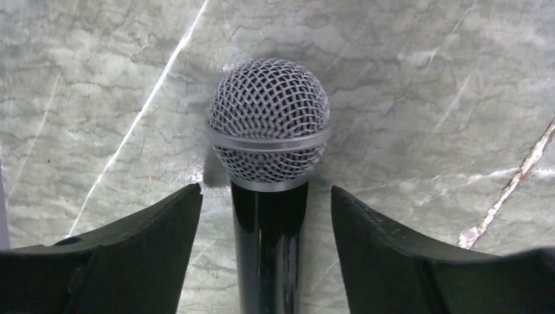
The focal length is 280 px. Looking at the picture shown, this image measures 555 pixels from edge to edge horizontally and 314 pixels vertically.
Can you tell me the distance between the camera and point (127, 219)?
0.316 ft

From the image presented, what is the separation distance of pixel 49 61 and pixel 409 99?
179mm

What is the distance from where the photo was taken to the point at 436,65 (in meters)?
0.130

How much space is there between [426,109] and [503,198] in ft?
0.231

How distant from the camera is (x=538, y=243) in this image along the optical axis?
0.533ft

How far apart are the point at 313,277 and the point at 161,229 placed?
11.7 cm

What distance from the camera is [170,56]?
0.444ft

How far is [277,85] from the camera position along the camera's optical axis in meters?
0.109

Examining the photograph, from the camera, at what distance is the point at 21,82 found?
14.4 cm

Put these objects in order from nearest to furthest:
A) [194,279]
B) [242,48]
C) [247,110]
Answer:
[247,110]
[242,48]
[194,279]

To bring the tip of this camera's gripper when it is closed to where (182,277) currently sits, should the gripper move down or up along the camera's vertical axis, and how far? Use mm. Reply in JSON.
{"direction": "down", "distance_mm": 34}

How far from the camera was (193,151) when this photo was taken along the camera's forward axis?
15.3 centimetres

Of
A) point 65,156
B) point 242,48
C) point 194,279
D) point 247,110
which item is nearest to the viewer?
point 247,110

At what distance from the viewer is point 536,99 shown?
133mm

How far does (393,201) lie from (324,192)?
1.53 inches

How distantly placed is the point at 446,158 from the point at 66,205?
0.726ft

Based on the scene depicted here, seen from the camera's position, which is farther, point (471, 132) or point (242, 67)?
point (471, 132)

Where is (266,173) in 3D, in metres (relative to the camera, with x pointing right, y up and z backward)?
(-0.004, -0.006, -0.115)

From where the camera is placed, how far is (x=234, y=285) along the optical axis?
7.41 inches

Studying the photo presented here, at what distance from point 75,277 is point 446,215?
6.75 inches

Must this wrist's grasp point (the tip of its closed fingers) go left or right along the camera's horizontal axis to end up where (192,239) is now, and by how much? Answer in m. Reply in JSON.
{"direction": "left", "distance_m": 0.035}

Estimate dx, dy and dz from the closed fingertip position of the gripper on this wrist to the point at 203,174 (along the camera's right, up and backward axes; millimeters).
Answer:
(-35, 8, -9)

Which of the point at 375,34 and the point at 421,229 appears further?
the point at 421,229

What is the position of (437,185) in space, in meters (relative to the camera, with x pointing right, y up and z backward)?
(0.087, -0.014, -0.152)

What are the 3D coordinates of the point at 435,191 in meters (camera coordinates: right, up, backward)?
(0.087, -0.018, -0.154)

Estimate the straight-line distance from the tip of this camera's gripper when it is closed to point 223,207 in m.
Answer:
0.032
